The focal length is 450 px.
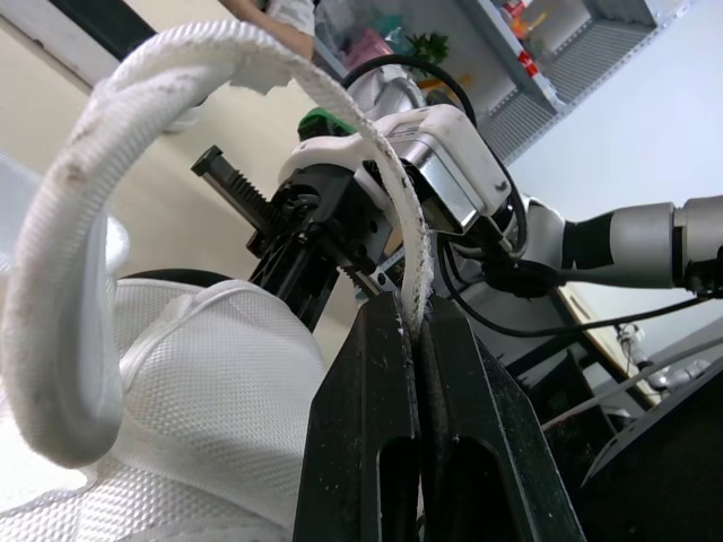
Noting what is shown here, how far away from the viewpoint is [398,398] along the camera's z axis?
0.06m

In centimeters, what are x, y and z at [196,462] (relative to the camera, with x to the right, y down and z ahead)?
(-3.3, 3.8, 8.8)

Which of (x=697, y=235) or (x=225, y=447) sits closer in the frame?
(x=225, y=447)

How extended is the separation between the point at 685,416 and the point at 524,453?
10.14 inches

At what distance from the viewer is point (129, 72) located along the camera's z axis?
58 millimetres

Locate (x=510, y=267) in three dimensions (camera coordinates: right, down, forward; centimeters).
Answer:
(11.5, -0.5, 34.8)

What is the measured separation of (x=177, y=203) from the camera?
0.26 metres

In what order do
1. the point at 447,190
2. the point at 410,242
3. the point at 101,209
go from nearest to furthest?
the point at 101,209 < the point at 410,242 < the point at 447,190

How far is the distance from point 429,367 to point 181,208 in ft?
0.74

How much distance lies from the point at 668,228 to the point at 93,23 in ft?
1.26

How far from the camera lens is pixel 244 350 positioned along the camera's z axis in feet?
0.40

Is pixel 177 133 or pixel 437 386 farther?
pixel 177 133

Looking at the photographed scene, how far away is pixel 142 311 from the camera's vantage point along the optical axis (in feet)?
0.41

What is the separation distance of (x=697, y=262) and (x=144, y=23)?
1.346 ft

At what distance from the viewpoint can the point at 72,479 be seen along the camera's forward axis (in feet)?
0.27

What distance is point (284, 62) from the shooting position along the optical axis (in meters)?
0.07

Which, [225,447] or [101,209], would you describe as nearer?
[101,209]

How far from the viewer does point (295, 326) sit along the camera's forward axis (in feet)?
0.52

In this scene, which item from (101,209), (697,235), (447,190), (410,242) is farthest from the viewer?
(697,235)

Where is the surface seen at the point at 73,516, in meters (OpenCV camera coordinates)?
(-0.051, 0.043, 0.079)

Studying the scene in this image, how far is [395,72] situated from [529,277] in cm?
18.8

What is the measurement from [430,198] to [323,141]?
80 mm

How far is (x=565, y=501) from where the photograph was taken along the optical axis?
0.181 feet
